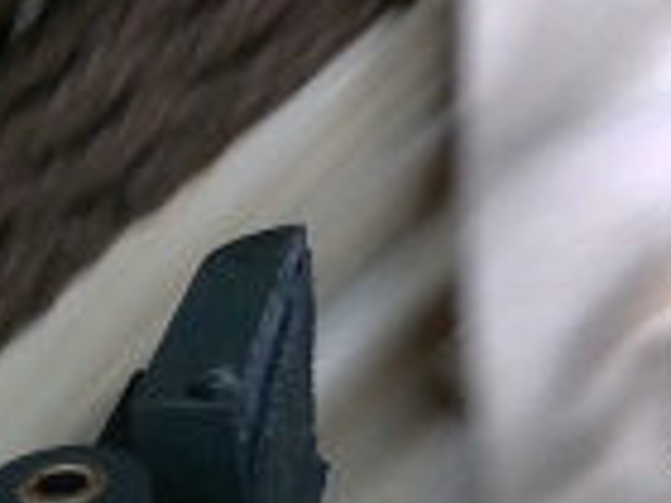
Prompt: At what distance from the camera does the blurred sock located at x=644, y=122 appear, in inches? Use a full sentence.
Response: Along the camera's viewing axis, the blurred sock located at x=644, y=122 is 5.6 in out.

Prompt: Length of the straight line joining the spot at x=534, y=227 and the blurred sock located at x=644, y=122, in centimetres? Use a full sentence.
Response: A string stretched from the spot at x=534, y=227 to the blurred sock located at x=644, y=122 would measure 2.5 cm.

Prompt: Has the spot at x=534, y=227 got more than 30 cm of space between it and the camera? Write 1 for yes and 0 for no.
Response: 0

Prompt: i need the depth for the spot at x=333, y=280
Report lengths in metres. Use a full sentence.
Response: From the viewpoint of this photo, the spot at x=333, y=280 is 0.141 m away.

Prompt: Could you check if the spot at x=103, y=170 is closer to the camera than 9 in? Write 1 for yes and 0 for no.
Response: 1

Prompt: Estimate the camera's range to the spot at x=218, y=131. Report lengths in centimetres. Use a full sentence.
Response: The z-distance from the camera to the spot at x=218, y=131 is 14.5 cm.

